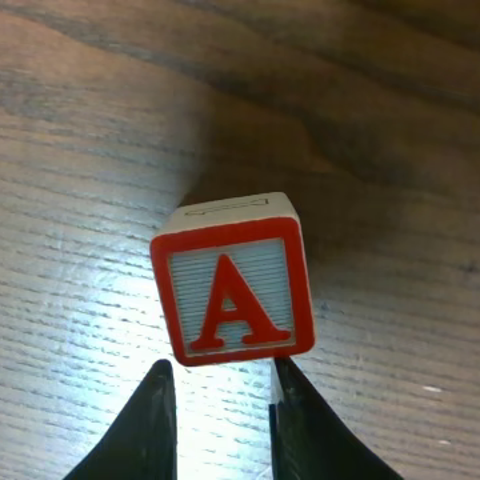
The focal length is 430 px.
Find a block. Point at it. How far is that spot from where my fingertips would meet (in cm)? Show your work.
Where the fingertips would meet: at (210, 397), depth ≈ 9.5 cm
Block: at (226, 246), depth ≈ 8.0 cm
Forward = object depth - fingertip depth = 8.0 - 9.5 = -1.5 cm
Right of the fingertips ≈ 0.3 cm
Down from the fingertips ≈ -3.3 cm
Distance = √(forward² + right² + down²) = √((-1.5)² + 0.3² + (-3.3)²) = 3.6 cm
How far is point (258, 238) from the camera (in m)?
0.080
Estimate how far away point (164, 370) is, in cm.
8.8
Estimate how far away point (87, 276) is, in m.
0.118
